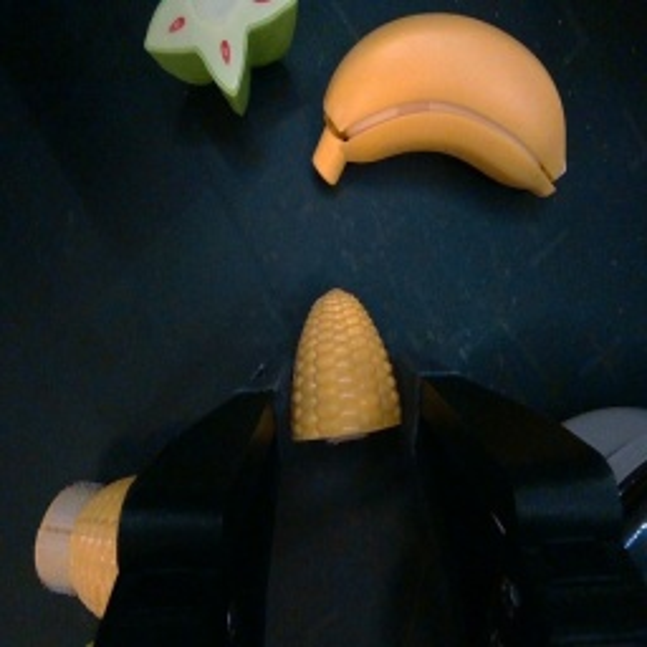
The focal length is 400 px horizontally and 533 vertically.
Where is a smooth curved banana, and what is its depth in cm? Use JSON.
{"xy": [463, 89], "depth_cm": 13.1}
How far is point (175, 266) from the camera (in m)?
0.158
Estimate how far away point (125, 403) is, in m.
0.158
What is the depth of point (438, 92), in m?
0.132
